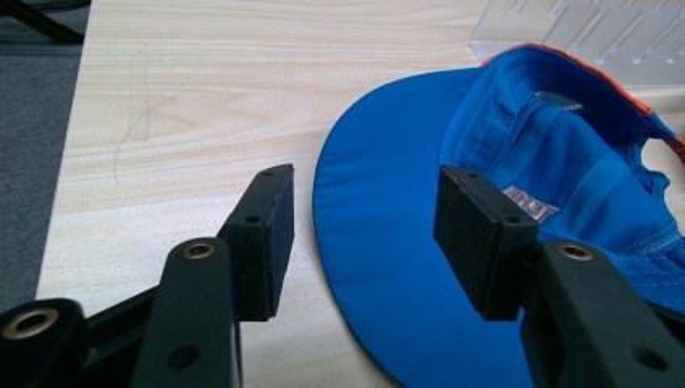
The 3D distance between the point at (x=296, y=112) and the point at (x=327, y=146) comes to 61 millimeters.
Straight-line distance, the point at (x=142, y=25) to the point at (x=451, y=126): 213 millimeters.
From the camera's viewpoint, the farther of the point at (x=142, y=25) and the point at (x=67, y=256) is the point at (x=142, y=25).
